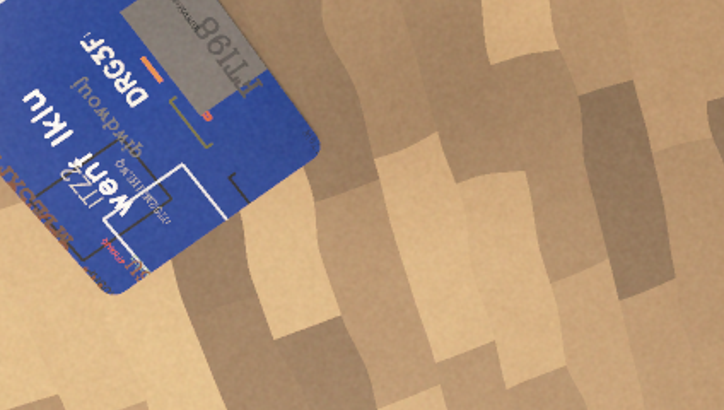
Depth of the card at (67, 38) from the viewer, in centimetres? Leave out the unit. 19
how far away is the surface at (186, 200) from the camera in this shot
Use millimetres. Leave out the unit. 206
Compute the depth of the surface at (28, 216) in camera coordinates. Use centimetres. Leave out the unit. 20
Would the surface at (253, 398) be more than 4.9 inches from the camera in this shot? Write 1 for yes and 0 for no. 1
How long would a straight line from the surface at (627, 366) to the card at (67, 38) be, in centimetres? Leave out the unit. 15
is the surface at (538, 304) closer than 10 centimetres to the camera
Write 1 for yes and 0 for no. 0
